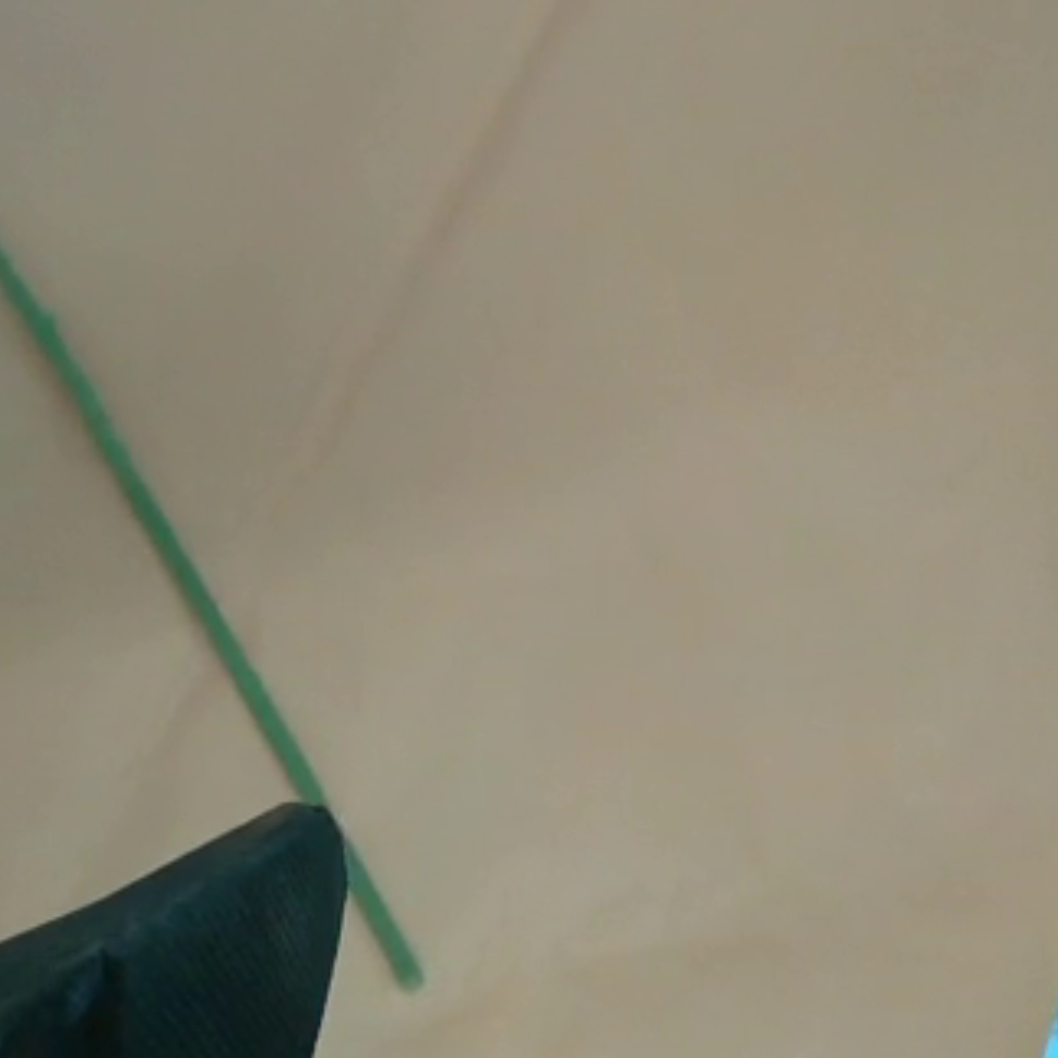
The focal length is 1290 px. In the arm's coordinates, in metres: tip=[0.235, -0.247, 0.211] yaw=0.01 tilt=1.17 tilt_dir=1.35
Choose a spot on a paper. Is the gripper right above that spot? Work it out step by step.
Paper: at (643, 325)
Going straight down, the gripper lands at: (371, 916)
Offset right in the image ≈ 0.067 m
Offset up in the image ≈ 0.174 m
Image right, in the arm's axes = (cos(yaw), sin(yaw)) = (cos(0.01), sin(0.01)) = (1.000, 0.010)
Image up, in the arm's axes = (-sin(yaw), cos(yaw)) = (-0.010, 1.000)
Move = offset right × image right + offset up × image up = 0.067 × (1.000, 0.010) + 0.174 × (-0.010, 1.000) = (0.065, 0.175) m
New position = tip + move = (0.235, -0.247) + (0.065, 0.175) = (0.300, -0.072) m
Distance to move = √(0.065² + 0.175²) = 0.187 m
Lined up (within 0.02 m)? 0.187 ≥ 0.02, so no
